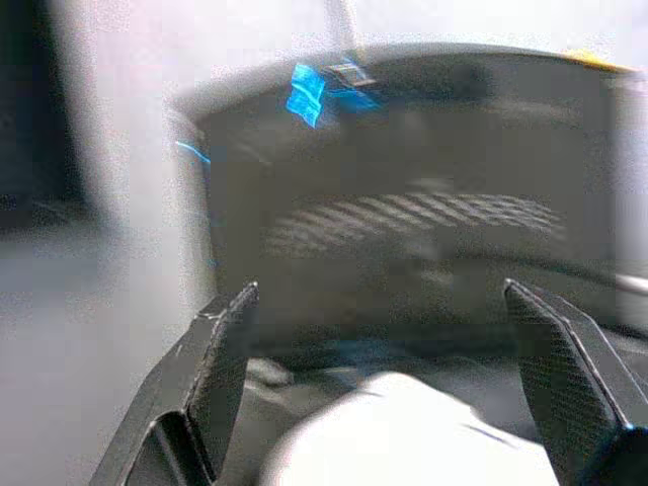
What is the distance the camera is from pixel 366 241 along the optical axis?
43.4 cm

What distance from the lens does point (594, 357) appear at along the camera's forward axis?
2.90 inches

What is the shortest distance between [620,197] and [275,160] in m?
0.359

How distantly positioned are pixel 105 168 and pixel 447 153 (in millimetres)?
455

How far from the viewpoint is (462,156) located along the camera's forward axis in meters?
0.417

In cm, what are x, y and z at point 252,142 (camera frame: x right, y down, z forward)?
(-7.2, -10.0, 41.5)

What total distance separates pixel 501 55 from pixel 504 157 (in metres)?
0.098

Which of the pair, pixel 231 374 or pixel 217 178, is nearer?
pixel 231 374

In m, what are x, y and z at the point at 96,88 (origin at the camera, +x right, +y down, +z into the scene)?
(-0.314, -0.210, 0.564)

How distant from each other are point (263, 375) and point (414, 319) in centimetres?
16.8

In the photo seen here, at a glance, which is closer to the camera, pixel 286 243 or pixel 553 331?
pixel 553 331

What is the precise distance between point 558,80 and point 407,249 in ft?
0.739

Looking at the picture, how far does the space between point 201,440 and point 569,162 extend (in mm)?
457

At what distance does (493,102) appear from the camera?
40.5 cm

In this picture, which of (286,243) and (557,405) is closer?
(557,405)

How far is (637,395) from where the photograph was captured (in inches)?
2.62

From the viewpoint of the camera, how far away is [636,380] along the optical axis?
7.0 centimetres

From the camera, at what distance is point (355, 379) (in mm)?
417

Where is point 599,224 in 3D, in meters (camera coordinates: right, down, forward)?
(0.288, -0.017, 0.422)

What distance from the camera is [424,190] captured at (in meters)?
0.425

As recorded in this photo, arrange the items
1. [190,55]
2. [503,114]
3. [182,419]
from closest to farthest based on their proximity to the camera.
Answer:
[182,419] → [503,114] → [190,55]

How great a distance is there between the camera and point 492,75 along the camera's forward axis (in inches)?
15.68

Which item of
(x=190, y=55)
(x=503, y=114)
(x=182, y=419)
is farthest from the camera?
(x=190, y=55)
